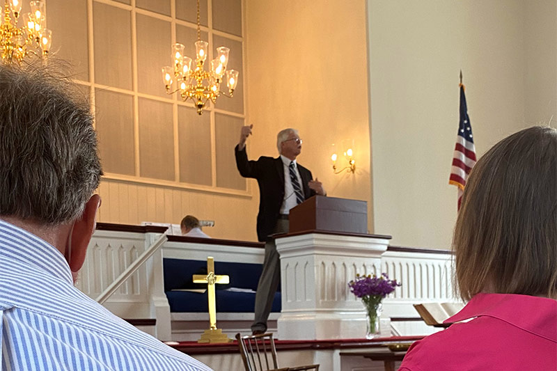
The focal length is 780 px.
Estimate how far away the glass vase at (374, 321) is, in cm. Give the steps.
Edges: (373, 305), (373, 338)
Actual span: about 25.5 cm
Apparent span = 338 - 305 = 33 px
Distance from the camera = focal length * actual span / apparent span = 780 * 25.5 / 33 = 602.7 cm
